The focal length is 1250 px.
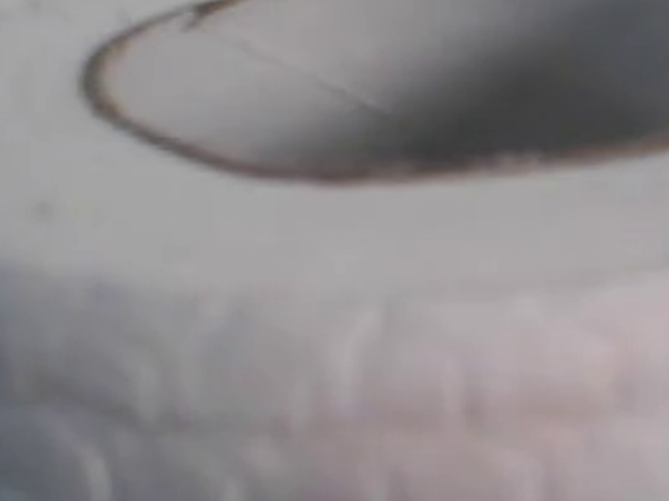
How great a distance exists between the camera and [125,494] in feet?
0.200

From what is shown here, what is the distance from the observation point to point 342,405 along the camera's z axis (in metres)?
0.057

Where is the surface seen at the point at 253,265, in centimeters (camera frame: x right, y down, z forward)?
(-0.4, 0.1, 5.9)

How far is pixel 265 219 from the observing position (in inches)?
2.47

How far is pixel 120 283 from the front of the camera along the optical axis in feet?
0.191

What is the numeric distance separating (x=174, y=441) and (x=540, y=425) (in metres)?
0.017

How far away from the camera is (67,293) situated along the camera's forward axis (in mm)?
59

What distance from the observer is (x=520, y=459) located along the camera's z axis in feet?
0.187

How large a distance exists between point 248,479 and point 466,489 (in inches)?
0.40

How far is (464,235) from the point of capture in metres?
0.061

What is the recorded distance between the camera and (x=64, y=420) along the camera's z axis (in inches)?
2.39

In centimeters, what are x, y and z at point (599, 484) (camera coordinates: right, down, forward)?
(1.2, 1.1, 5.8)

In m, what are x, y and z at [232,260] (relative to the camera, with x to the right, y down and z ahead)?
(-0.005, 0.000, 0.059)

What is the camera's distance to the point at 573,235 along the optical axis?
60 millimetres
